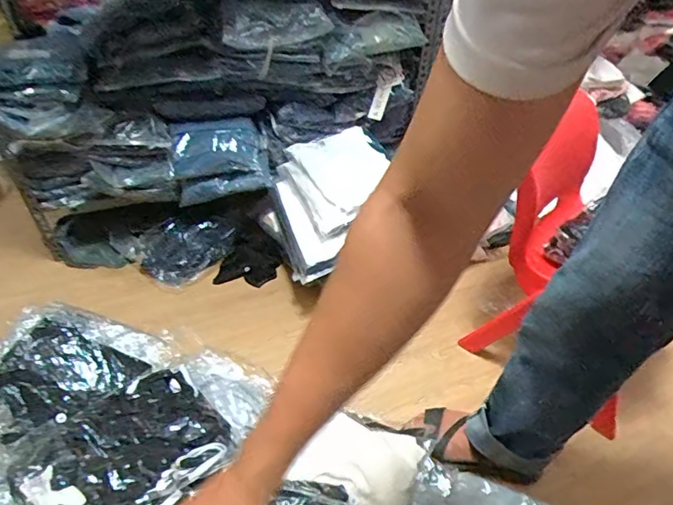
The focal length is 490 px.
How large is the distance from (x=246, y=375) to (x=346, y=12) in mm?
777

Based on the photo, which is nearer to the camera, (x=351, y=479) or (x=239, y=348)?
(x=351, y=479)

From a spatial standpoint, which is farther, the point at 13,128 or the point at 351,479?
the point at 13,128

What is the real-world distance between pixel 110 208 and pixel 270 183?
39.1 centimetres

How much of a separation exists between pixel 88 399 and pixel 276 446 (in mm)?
460

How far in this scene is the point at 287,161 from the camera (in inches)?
48.84

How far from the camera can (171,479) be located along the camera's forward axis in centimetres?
56.9

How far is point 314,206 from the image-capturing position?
111.7 cm

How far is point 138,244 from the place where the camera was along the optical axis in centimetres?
123.3

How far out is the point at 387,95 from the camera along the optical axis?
1.211 metres

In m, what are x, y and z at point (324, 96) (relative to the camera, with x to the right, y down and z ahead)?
(-0.030, -0.384, 1.207)

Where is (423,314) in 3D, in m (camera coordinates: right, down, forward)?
(0.065, 0.047, 0.369)

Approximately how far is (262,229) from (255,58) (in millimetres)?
403

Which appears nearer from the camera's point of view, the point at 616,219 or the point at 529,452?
the point at 616,219

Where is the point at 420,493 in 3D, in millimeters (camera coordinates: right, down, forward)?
(118, 342, 693)

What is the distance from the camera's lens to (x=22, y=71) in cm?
96.1

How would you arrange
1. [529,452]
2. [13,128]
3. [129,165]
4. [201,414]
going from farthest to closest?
[129,165]
[13,128]
[529,452]
[201,414]

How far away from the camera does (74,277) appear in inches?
47.30

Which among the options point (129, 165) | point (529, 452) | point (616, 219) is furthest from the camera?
point (129, 165)

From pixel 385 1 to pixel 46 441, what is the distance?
1052mm

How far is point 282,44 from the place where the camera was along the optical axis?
1.066 metres

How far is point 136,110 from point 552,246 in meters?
0.929

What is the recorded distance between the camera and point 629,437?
96.9 centimetres
